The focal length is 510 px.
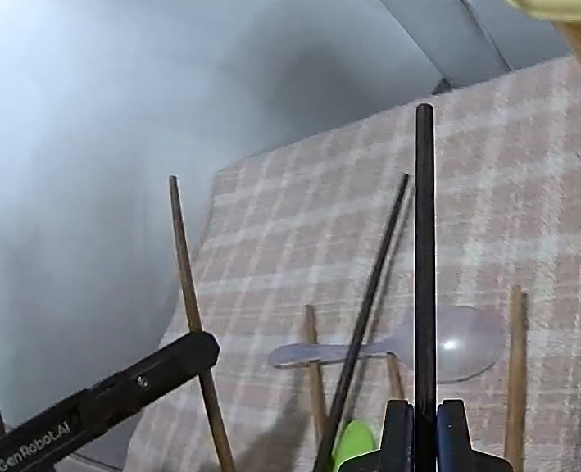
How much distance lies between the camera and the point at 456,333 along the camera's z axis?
0.215 m

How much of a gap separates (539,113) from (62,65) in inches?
15.69

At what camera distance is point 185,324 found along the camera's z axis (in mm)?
424

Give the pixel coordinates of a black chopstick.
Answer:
(424, 250)

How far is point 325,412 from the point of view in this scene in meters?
0.251

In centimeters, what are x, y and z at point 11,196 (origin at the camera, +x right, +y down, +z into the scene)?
(-26.6, -4.2, 42.0)

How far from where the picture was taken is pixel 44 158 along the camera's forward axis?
42.9 centimetres

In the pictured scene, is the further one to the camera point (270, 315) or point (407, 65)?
point (407, 65)

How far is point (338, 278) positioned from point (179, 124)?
0.868 feet

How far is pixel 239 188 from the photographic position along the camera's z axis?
478 millimetres

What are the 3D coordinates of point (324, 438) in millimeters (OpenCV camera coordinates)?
(14, 99, 235)

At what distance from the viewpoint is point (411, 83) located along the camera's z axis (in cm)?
58.3

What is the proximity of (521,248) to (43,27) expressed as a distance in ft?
1.429

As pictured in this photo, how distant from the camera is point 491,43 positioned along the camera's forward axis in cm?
47.6

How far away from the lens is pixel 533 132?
0.802ft

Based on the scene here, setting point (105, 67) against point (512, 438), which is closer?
point (512, 438)

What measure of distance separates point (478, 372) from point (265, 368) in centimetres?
15.0

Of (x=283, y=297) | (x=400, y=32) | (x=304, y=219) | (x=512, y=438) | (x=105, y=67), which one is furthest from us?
(x=400, y=32)
